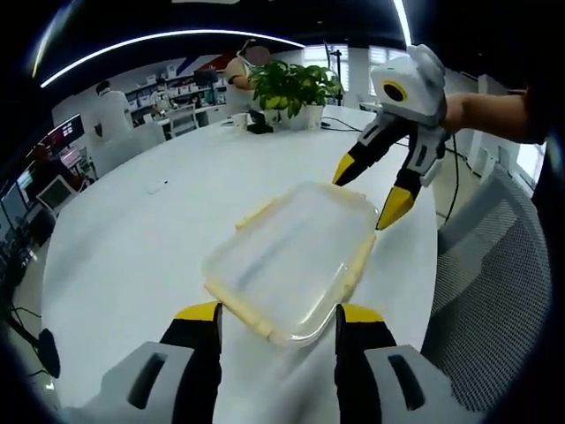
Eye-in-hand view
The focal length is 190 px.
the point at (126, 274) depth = 8.1 in
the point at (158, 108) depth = 126.3 in
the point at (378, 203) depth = 12.2 in
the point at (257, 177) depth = 15.7 in
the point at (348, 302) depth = 7.0 in
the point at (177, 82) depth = 145.7 in
